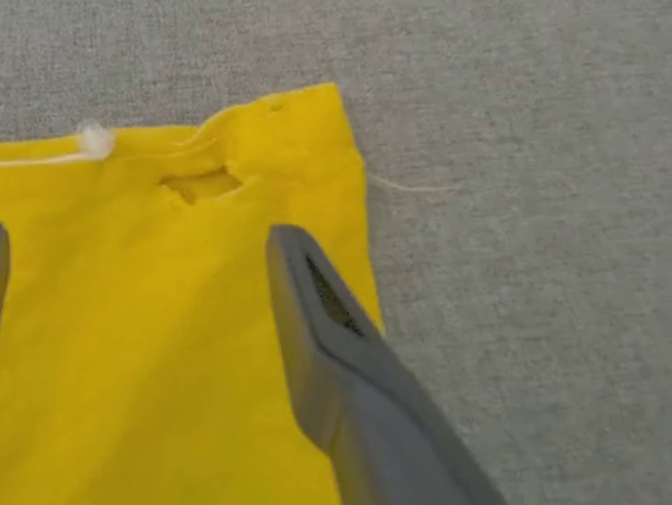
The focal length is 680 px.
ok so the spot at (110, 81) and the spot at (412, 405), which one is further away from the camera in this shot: the spot at (110, 81)
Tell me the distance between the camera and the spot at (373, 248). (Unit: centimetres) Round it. 15 centimetres
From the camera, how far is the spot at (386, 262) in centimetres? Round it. 15 centimetres
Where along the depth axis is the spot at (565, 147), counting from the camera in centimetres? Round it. 18 centimetres
